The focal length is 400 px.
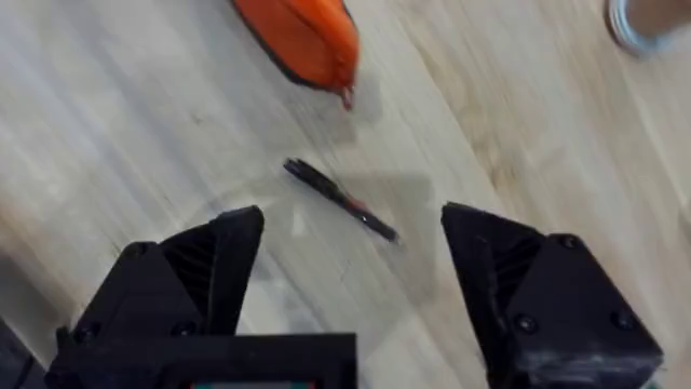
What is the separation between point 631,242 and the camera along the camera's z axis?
17.37 inches

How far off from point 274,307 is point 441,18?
0.323m

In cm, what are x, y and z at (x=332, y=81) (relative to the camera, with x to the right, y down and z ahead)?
(-1.5, -9.0, 33.2)

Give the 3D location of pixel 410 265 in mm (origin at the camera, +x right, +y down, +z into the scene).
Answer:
(62, 78, 402)

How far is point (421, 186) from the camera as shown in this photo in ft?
1.298

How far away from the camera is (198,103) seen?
0.355 m

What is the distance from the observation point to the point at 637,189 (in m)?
0.436

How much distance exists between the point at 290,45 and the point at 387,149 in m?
0.132

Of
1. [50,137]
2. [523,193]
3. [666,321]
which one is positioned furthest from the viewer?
[666,321]

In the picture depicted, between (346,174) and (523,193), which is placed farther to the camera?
(523,193)

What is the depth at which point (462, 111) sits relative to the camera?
39.5cm

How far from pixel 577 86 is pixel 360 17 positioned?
23.8 cm

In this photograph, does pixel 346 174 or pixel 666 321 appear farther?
pixel 666 321

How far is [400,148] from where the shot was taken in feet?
1.274

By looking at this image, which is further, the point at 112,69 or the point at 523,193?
the point at 523,193

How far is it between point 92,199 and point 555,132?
1.486ft

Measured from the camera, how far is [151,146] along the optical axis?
1.155 ft

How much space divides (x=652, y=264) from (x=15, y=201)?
2.118 ft

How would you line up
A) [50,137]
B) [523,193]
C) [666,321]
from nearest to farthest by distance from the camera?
1. [50,137]
2. [523,193]
3. [666,321]

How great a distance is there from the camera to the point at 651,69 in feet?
1.395

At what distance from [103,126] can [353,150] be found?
0.731ft

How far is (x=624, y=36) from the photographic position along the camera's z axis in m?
0.398

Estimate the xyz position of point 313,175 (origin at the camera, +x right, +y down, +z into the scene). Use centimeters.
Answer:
(-3.4, -1.2, 36.9)
